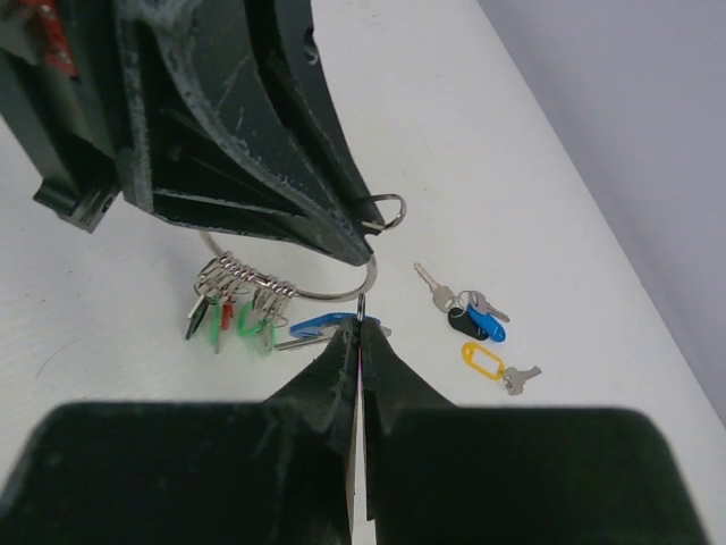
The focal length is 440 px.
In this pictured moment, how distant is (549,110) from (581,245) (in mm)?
218

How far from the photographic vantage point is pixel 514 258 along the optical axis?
1.568 ft

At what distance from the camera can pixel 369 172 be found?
16.52 inches

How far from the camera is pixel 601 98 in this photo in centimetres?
58.2

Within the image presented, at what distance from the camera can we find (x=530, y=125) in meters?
0.59

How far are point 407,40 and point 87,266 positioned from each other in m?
0.43

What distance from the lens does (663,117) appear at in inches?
21.14

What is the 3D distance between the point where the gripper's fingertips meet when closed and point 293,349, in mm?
184

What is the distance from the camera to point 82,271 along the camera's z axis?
0.896 feet

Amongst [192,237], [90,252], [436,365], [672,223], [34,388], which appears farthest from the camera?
[672,223]

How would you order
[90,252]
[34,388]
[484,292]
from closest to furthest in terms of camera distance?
[34,388] → [90,252] → [484,292]

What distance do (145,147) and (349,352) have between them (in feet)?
0.23

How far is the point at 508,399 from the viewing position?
0.40 meters

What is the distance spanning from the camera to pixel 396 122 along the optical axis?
1.522 feet

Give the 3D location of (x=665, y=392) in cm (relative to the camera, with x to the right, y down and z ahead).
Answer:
(36.4, 14.1, 52.8)

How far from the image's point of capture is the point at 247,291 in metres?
0.31

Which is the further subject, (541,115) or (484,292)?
(541,115)

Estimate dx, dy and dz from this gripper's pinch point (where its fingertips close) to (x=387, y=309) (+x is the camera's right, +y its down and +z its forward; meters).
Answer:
(0.021, 0.011, 0.226)

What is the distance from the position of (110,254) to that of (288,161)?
219mm

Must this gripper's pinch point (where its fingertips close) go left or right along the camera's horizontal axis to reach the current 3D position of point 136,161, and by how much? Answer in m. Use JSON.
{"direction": "left", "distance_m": 0.058}

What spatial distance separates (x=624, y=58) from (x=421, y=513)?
0.68 metres

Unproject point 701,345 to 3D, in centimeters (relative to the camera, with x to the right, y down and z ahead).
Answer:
(44.8, 9.3, 58.1)

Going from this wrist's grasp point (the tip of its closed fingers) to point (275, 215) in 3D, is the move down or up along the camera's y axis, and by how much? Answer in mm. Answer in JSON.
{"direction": "up", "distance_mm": 39}

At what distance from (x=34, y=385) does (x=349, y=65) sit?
393 millimetres

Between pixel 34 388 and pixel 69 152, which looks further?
pixel 34 388

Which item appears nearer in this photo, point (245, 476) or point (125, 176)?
point (245, 476)

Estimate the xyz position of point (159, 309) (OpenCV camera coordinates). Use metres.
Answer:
(-0.134, 0.022, 0.287)
